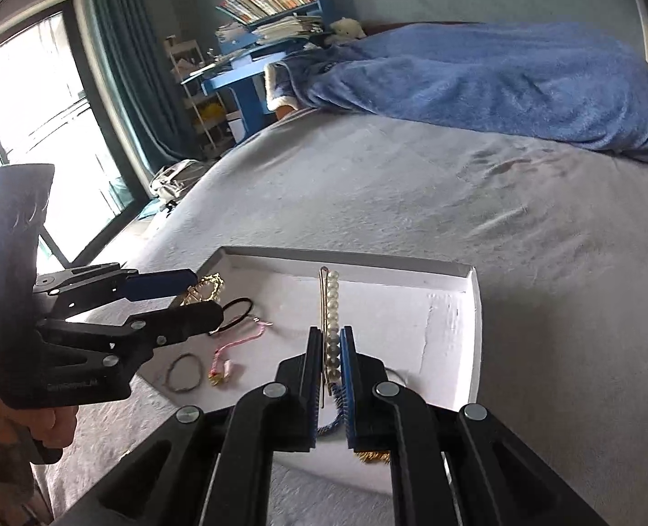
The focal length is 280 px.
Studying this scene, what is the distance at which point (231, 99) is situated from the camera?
179.4 cm

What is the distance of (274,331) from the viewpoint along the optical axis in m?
0.265

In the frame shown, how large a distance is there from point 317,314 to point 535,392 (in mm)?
213

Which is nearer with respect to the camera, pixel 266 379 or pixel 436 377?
pixel 436 377

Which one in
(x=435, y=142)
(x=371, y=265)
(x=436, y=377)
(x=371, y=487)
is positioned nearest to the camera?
(x=371, y=487)

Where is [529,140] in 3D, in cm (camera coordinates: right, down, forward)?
(51.0, -31.1, 50.9)

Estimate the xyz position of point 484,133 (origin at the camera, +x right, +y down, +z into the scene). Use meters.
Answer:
(0.406, -0.333, 0.574)

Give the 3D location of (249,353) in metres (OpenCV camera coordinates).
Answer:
(-0.072, 0.087, 0.252)

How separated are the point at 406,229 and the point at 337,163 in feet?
0.837

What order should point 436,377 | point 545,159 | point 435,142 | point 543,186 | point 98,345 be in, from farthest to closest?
point 435,142
point 545,159
point 543,186
point 436,377
point 98,345

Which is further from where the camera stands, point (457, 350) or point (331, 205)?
point (331, 205)

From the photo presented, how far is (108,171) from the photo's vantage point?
4.880 ft

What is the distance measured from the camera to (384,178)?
44.3 centimetres

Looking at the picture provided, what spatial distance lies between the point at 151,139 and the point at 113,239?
0.732 metres

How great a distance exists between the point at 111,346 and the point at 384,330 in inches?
8.14

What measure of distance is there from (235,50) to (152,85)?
62.6cm

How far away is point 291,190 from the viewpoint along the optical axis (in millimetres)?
487

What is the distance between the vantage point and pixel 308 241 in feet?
1.199

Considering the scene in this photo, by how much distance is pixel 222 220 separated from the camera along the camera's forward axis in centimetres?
46.2

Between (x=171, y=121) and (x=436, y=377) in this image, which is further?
(x=171, y=121)

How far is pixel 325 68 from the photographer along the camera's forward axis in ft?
2.668

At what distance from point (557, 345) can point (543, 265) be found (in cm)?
10.6

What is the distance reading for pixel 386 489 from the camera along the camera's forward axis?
13.9 centimetres
